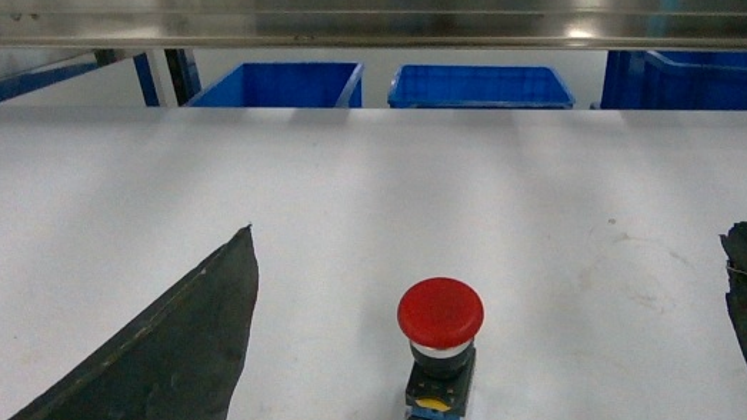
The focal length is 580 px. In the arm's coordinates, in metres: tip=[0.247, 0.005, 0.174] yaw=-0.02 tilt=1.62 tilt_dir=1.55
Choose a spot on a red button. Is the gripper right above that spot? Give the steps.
Red button: pixel (440, 312)
Where the gripper would land: below the picture
Error right in the picture ≈ -0.006 m
Error up in the picture ≈ 0.114 m
Picture right, in the arm's axes = (cos(yaw), sin(yaw)) = (cos(-0.02), sin(-0.02)) = (1.000, -0.020)
Picture up, in the arm's axes = (-sin(yaw), cos(yaw)) = (0.020, 1.000)
Move = error right * picture right + error up * picture up = -0.006 * (1.000, -0.020) + 0.114 * (0.020, 1.000) = (-0.004, 0.114) m
Target = tip + move = (0.247, 0.005) + (-0.004, 0.114) = (0.243, 0.119) m
Length of the move = sqrt((-0.004)^2 + 0.114^2) = 0.114 m
Lined up (within 0.02 m)? 0.114 >= 0.02, so no
